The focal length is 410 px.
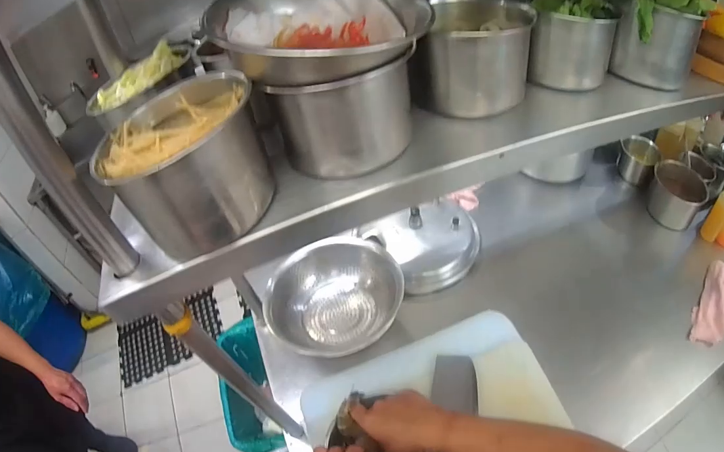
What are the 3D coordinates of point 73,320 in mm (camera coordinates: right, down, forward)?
(-1587, 455, 1744)

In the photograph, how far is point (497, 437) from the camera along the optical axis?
37.3 cm

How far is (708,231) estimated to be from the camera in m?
0.73

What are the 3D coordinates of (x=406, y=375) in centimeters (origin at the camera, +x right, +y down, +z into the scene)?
(7.3, 24.3, 62.5)

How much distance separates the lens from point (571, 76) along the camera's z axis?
354 millimetres

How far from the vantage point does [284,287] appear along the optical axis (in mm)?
729

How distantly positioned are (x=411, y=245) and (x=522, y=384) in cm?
35.8

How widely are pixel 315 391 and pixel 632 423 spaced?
57.2cm

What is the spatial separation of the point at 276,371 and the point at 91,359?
1.78 m

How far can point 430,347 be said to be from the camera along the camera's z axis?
669mm

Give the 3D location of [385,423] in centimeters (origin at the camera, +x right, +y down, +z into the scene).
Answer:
(2.7, 24.5, 46.0)

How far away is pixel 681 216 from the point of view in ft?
2.44

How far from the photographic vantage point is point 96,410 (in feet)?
5.20

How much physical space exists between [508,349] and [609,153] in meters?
0.70

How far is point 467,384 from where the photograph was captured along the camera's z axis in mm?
599

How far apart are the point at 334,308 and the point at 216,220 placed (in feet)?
1.69

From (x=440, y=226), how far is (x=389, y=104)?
1.878 feet

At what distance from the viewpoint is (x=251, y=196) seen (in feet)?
0.89

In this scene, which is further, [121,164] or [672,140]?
[672,140]
